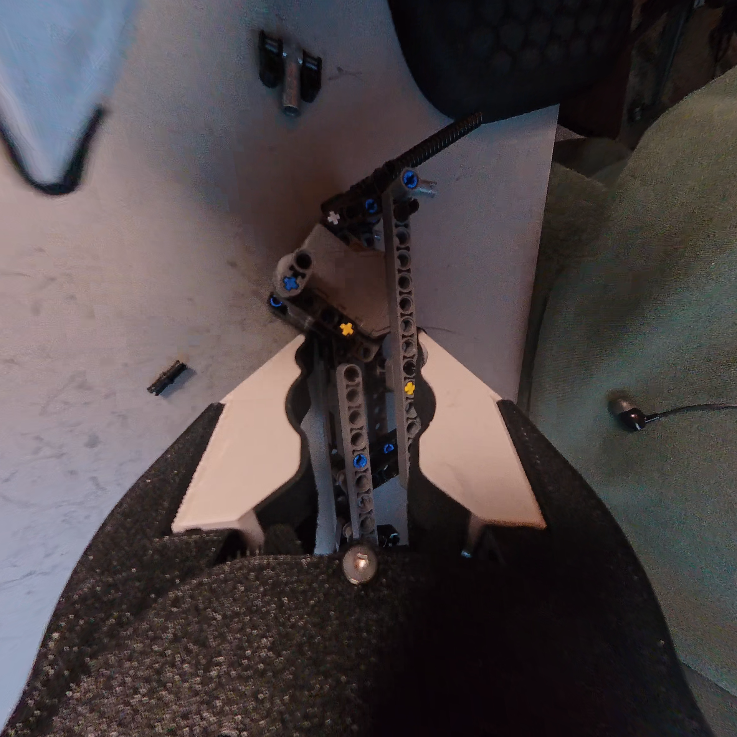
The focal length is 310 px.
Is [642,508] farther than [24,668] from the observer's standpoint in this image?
Yes

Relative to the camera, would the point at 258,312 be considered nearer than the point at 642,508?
Yes

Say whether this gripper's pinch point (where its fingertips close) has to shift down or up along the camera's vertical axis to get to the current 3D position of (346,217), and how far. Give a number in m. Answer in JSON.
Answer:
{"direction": "up", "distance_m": 0.041}

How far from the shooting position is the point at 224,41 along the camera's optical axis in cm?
11.7

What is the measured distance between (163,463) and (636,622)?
96 mm

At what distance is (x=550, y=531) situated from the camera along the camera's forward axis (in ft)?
0.201

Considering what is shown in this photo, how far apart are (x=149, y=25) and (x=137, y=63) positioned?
0.014 meters

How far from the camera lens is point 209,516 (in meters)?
0.063

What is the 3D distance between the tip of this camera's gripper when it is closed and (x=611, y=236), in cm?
16.6

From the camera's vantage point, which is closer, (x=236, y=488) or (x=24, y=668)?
(x=236, y=488)

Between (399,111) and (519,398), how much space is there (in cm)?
20.4

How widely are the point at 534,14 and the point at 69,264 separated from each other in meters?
0.243

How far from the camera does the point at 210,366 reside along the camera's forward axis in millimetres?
136

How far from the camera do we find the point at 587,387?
7.91 inches

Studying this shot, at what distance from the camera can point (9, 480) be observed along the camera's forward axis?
0.364 ft

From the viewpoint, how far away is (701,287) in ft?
0.518

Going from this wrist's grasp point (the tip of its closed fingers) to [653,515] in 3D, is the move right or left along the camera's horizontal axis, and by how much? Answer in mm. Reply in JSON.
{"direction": "right", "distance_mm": 172}

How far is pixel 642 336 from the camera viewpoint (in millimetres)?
177

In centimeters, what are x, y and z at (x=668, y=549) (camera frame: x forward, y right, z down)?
(18.3, 17.7, 10.7)

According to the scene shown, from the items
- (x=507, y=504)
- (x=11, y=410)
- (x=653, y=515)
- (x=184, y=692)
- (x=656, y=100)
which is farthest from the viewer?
(x=656, y=100)

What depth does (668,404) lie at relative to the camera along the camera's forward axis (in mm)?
175

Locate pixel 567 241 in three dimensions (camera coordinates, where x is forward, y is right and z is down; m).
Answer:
(0.226, 0.145, -0.093)

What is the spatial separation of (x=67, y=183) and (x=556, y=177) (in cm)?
28.6

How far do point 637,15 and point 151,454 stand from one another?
6.877ft

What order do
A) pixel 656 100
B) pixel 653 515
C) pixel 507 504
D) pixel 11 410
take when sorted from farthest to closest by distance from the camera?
pixel 656 100
pixel 653 515
pixel 11 410
pixel 507 504

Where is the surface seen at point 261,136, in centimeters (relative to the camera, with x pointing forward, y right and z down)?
(12.8, -4.4, -9.6)

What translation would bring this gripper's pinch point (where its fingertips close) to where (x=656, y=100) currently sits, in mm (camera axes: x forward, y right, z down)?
(1201, 1259, -1157)
